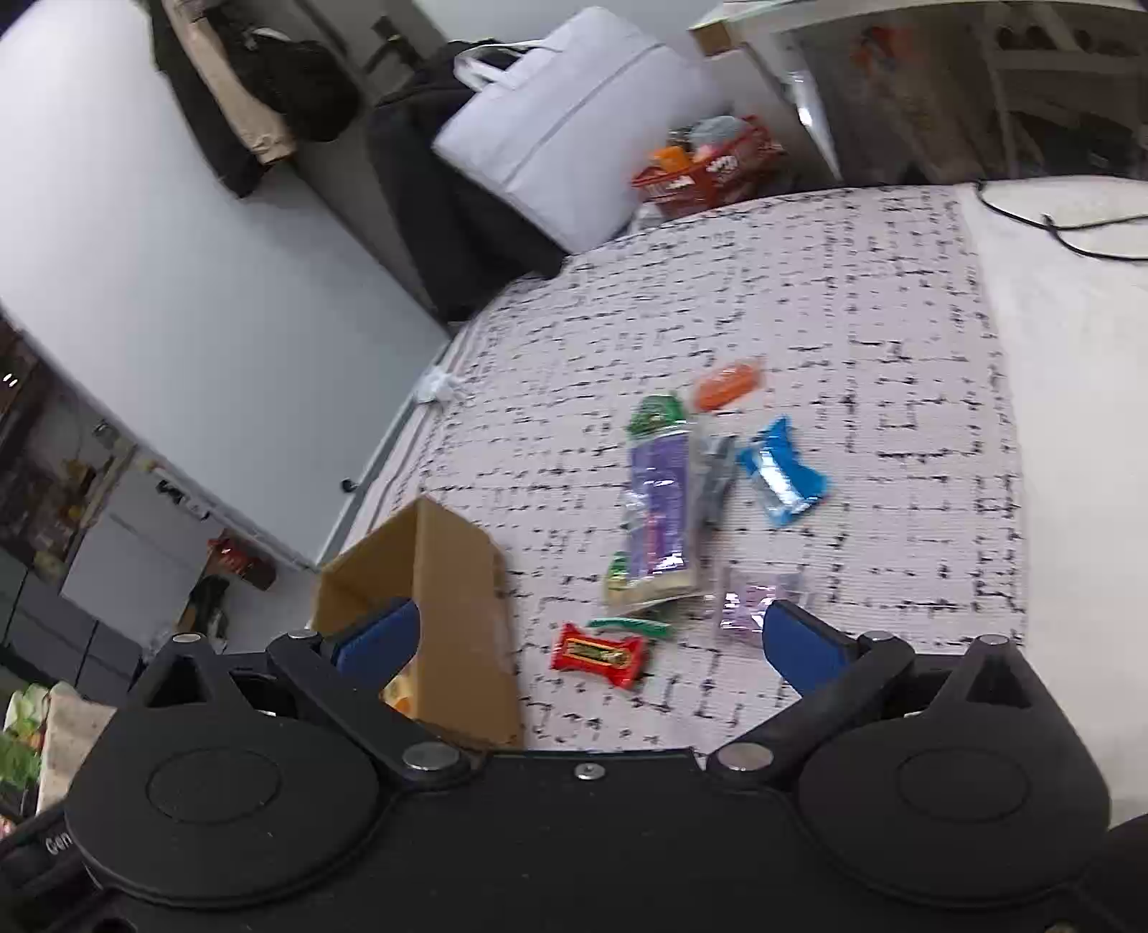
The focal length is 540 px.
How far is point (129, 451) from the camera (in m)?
1.831
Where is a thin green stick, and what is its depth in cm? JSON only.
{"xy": [632, 626], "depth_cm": 32.2}
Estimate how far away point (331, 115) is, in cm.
99.6
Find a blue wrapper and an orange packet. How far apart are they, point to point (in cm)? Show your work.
Blue wrapper: at (783, 474), depth ≈ 31.4 cm
Orange packet: at (729, 385), depth ≈ 39.2 cm
Gap across the image ≈ 6.9 cm
Depth gap = 39.2 − 31.4 = 7.8 cm
Distance = √(gap across the image² + depth gap²) = √(6.9² + 7.8²) = 10.4 cm
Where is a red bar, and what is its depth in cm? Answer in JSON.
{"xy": [601, 655], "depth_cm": 32.0}
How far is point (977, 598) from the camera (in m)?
0.225
